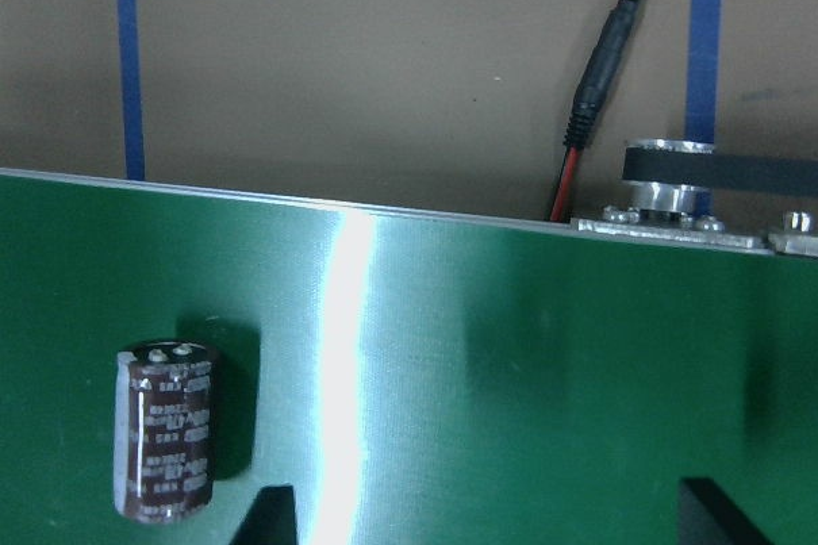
Projected onto the approach axis, the distance from the fingertips to the capacitor comes to 36 mm.
To line the gripper up with the capacitor, it needs to move 98 mm to the left.
